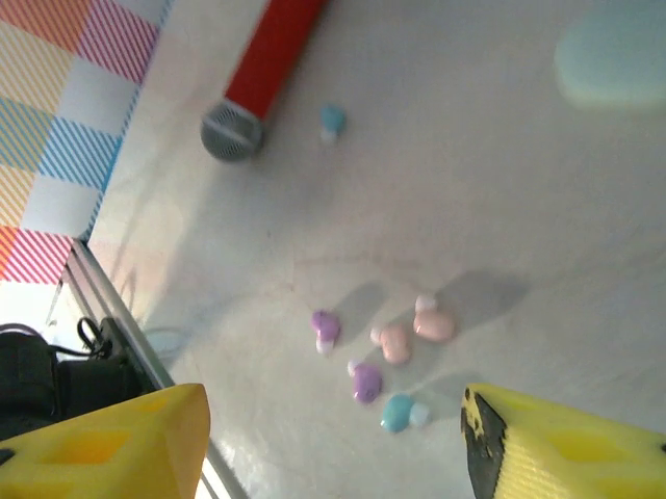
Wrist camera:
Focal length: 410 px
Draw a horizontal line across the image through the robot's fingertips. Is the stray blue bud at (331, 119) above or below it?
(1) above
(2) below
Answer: (1) above
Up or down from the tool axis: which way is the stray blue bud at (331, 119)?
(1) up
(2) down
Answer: (1) up
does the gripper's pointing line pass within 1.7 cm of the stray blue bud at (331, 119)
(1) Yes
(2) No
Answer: (2) No
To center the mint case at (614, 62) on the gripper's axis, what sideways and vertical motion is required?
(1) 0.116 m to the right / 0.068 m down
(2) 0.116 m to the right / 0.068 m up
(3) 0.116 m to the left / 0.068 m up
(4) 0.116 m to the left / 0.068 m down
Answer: (2) 0.116 m to the right / 0.068 m up
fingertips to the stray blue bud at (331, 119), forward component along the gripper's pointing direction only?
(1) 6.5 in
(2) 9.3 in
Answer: (2) 9.3 in
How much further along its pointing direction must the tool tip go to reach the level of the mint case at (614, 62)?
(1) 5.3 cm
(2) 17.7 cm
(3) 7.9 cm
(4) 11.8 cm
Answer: (4) 11.8 cm
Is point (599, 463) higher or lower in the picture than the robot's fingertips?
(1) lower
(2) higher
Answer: (1) lower
